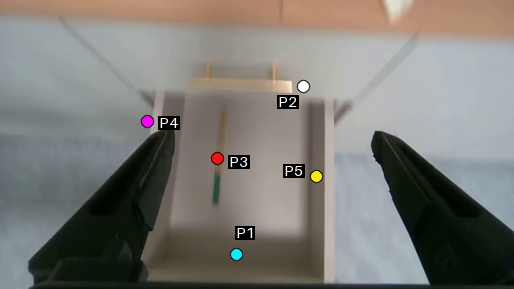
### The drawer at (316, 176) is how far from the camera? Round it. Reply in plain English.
Maybe 58 centimeters.

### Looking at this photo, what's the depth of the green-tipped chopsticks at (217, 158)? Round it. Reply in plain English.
I'd estimate 65 centimeters.

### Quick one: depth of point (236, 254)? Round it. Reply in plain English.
59 centimeters or so.

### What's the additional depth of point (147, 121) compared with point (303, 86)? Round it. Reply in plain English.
Roughly 22 centimeters farther from the camera.

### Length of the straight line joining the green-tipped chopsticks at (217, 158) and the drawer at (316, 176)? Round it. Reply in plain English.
24 centimeters or so.

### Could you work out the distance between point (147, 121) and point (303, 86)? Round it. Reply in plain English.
Somewhere around 40 centimeters.

